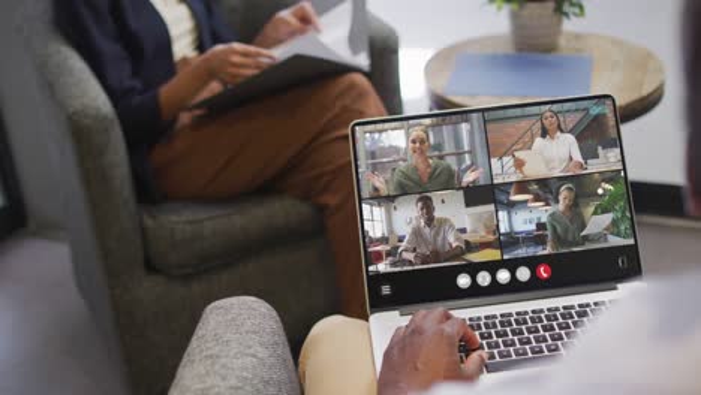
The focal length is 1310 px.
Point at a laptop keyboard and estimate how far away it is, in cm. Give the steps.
Pixel: (530, 332)
Edge pixels: (459, 352), (610, 302)
Span in the image = sqrt((610 - 459)**2 + (352 - 302)**2) = 159 px
Real span ~ 20.4 cm
Depth = focal length * real span / span in the image = 1310 * 20.4 / 159 = 168.1 cm
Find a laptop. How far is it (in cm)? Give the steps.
Pixel: (516, 250)
Edge pixels: (357, 184), (641, 283)
Span in the image = sqrt((641 - 357)**2 + (283 - 184)**2) = 301 px
Real span ~ 40.4 cm
Depth = focal length * real span / span in the image = 1310 * 40.4 / 301 = 175.8 cm
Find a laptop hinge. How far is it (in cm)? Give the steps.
Pixel: (510, 298)
Edge pixels: (399, 310), (617, 286)
Span in the image = sqrt((617 - 399)**2 + (310 - 286)**2) = 219 px
Real span ~ 29.6 cm
Depth = focal length * real span / span in the image = 1310 * 29.6 / 219 = 177.1 cm
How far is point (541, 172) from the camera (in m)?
1.752
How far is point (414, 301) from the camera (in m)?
1.764
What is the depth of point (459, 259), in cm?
176.0
